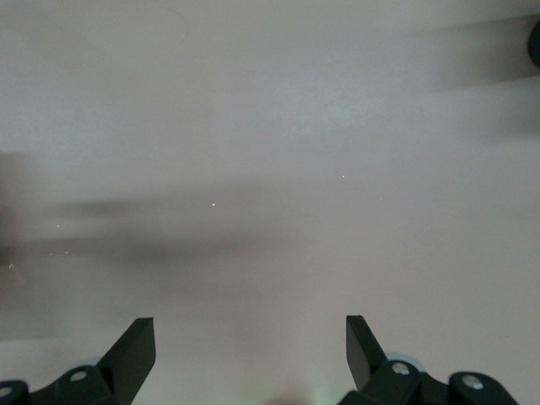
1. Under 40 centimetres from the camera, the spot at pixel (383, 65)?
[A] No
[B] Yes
A
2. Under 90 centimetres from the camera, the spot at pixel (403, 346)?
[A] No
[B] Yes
B
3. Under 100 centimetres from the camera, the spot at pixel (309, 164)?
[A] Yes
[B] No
A
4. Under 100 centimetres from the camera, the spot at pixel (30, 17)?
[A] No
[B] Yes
B
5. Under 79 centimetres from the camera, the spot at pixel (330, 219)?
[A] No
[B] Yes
B
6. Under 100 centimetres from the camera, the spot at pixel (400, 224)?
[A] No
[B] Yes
B
